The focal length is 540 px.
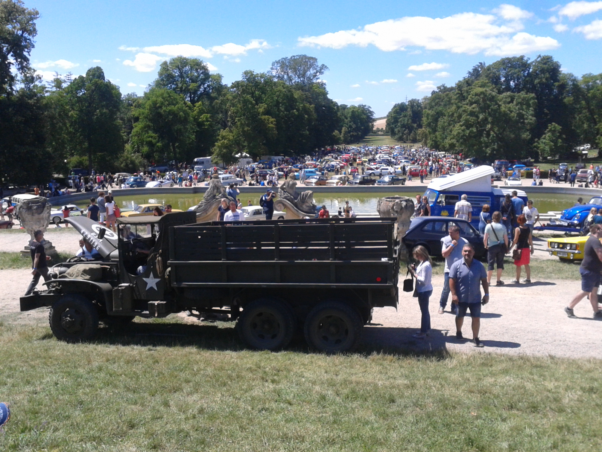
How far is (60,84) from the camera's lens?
71.4 meters

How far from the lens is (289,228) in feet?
26.5

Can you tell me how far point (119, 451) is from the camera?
507cm

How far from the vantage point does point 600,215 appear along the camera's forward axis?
16344 millimetres

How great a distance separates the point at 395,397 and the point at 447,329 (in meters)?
3.60

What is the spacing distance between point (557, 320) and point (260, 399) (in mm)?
6157

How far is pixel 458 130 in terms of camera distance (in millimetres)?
72625

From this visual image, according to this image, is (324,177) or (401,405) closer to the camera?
(401,405)

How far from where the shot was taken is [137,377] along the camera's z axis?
7.02m

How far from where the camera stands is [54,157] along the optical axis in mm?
49469

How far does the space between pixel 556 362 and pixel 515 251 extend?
18.0 feet

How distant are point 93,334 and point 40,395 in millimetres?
2655

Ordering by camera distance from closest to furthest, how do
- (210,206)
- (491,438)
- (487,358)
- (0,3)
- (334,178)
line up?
1. (491,438)
2. (487,358)
3. (210,206)
4. (0,3)
5. (334,178)

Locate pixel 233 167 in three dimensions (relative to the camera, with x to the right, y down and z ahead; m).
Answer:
(-8.29, -7.18, 66.88)

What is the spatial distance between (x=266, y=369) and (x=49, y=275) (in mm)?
4955

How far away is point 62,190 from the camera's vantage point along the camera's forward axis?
5197cm

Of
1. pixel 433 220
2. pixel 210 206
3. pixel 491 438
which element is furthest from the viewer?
pixel 210 206

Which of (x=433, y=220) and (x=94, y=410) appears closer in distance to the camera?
(x=94, y=410)

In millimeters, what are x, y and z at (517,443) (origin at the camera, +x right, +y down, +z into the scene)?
(1985, 1989, 4988)

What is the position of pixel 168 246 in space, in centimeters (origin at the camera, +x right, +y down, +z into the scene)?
(-210, 32, 864)

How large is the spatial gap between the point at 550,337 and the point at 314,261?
4124mm

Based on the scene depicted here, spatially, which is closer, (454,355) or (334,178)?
(454,355)

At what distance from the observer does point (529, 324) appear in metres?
9.53
